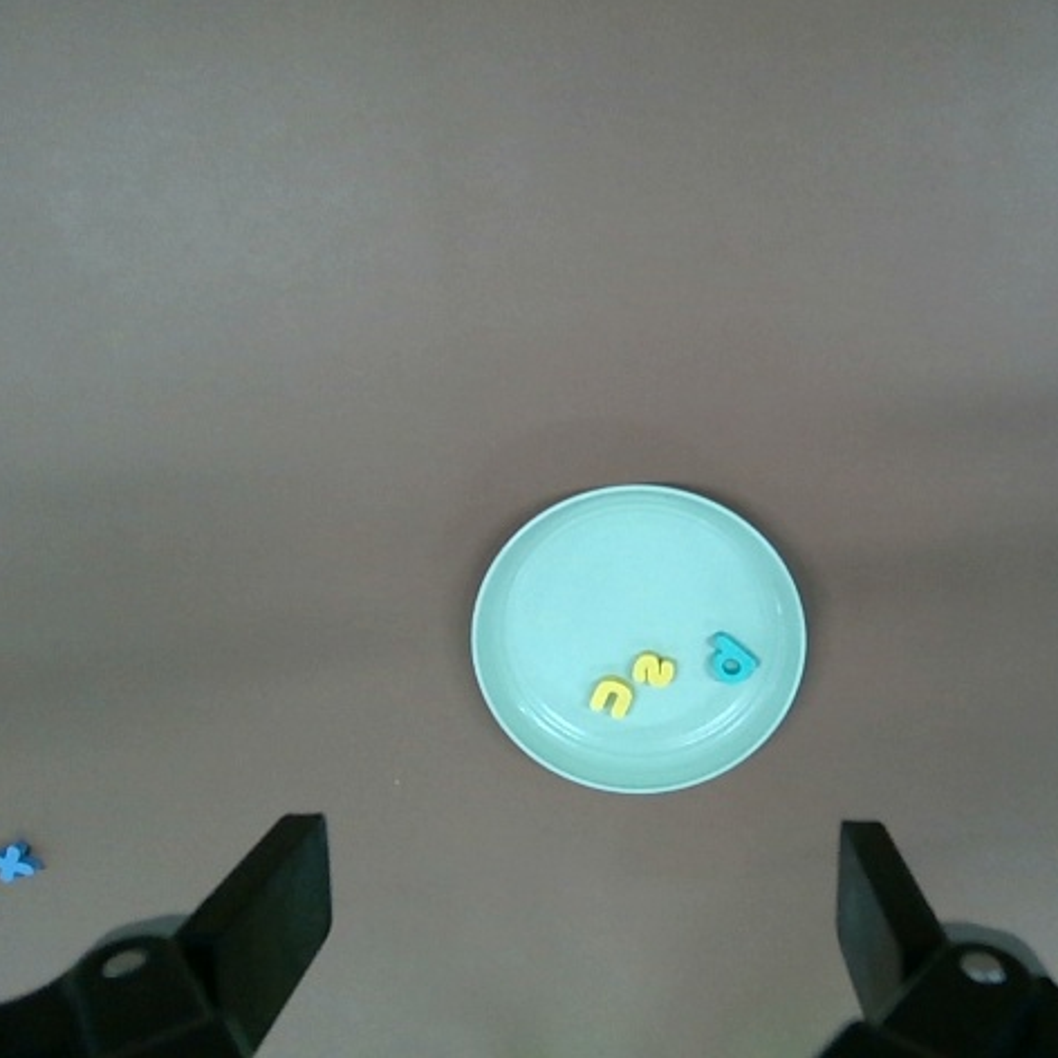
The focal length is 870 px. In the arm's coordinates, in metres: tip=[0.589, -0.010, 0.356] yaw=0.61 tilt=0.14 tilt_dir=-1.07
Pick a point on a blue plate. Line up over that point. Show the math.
Blue plate: pixel (626, 574)
Spot straight below the gripper: (633, 473)
Gap right in the picture ≈ -0.004 m
Gap up in the picture ≈ -0.062 m
Picture right, in the arm's axes = (cos(yaw), sin(yaw)) = (cos(0.61), sin(0.61)) = (0.820, 0.573)
Picture up, in the arm's axes = (-sin(yaw), cos(yaw)) = (-0.573, 0.820)
Move = gap right * picture right + gap up * picture up = -0.004 * (0.820, 0.573) + (-0.062) * (-0.573, 0.820) = (0.032, -0.053) m
New position = tip + move = (0.589, -0.010) + (0.032, -0.053) = (0.621, -0.063) m
Distance to move = sqrt(0.032^2 + (-0.053)^2) = 0.062 m
Already lined up (within 0.02 m)? 0.062 >= 0.02, so no
